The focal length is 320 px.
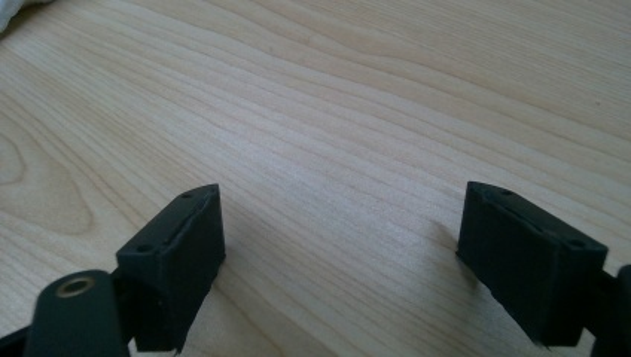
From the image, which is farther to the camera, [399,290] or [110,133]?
[110,133]

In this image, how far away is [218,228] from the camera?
0.278 ft

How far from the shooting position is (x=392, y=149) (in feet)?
0.406

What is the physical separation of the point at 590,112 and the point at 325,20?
4.87 inches

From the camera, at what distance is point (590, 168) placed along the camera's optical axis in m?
0.119

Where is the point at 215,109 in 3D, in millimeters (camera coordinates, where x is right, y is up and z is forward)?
(-41, 28, 133)

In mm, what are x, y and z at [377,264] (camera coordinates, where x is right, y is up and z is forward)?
(20, -27, 103)

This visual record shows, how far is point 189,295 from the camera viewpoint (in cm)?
6.9

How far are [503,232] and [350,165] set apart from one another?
5.9cm

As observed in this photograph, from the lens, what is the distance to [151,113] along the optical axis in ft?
0.433

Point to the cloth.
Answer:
(6, 9)

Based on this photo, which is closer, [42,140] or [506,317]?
[506,317]

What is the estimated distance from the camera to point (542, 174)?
118mm

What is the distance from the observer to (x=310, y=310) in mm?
96

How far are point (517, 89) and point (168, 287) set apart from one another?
0.150 meters

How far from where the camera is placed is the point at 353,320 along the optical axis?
0.310 feet

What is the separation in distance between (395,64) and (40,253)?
0.152m

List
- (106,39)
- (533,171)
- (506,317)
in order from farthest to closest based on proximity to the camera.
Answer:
(106,39) → (533,171) → (506,317)
